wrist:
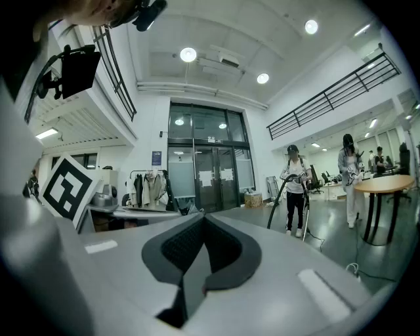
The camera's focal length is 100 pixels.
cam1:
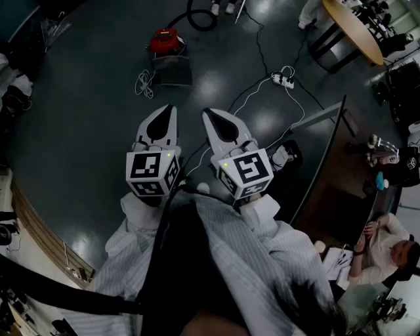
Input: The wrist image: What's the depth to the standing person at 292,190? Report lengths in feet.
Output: 4.4
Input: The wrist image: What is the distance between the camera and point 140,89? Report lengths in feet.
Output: 8.9
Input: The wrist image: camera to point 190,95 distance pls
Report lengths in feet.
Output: 11.7
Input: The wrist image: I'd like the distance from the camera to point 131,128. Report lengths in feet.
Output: 7.3
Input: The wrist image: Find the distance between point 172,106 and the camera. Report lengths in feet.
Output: 11.8
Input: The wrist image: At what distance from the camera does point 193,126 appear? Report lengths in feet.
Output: 12.0
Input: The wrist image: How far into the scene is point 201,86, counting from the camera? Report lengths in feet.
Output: 10.7
